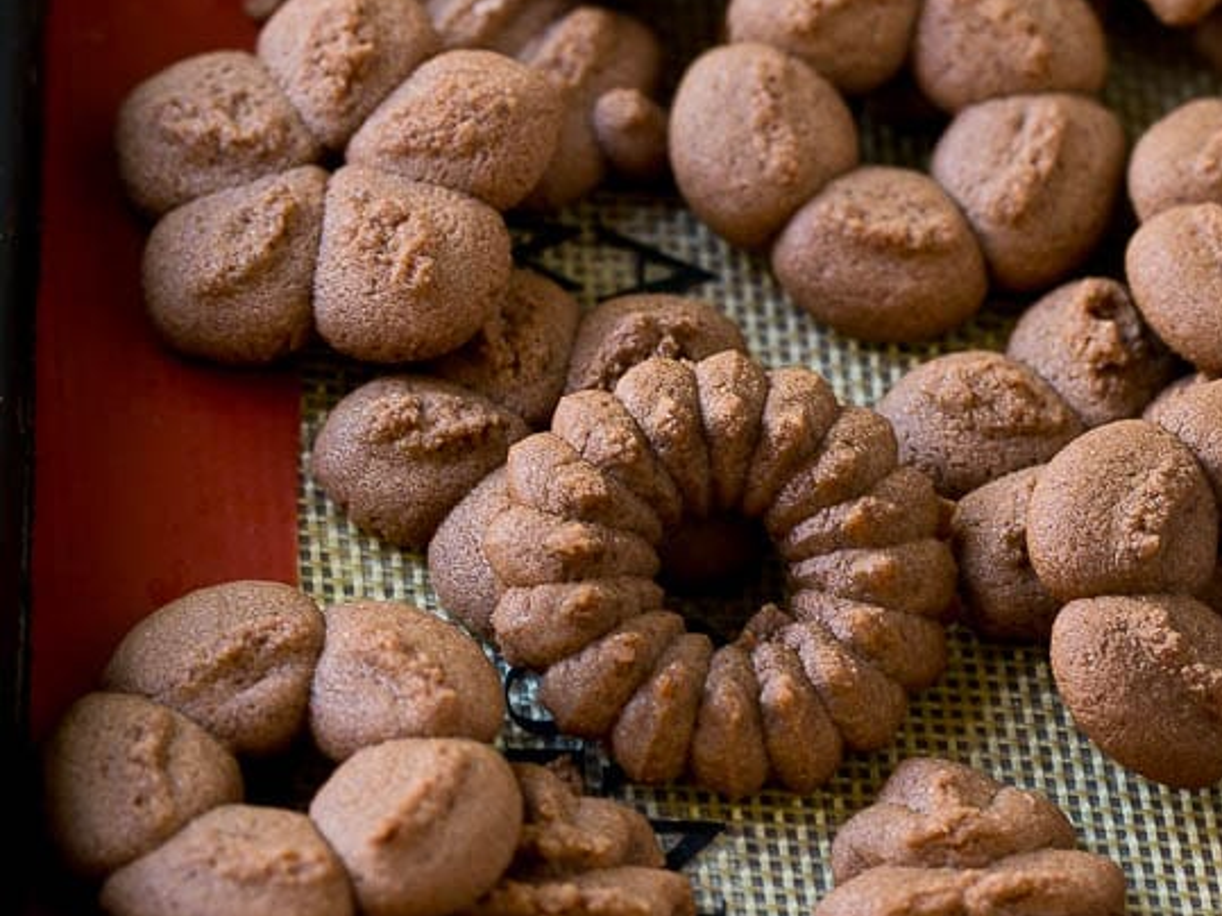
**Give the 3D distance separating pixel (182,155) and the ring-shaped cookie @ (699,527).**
0.060 m.

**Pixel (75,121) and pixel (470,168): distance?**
0.042 m.

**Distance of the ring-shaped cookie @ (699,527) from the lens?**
0.410 m.

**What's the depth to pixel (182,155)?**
0.421 m.

